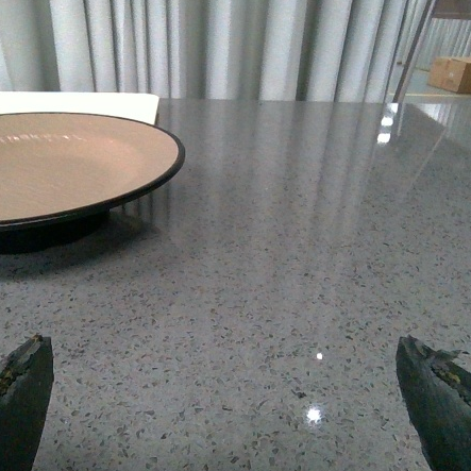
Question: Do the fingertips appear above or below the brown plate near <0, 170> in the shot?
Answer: Below.

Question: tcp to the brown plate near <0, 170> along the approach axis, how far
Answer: 24.5 cm.

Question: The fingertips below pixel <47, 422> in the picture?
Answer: No.

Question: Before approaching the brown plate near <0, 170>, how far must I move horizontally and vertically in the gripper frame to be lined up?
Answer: Left 15.2 cm, then down 4.0 cm.

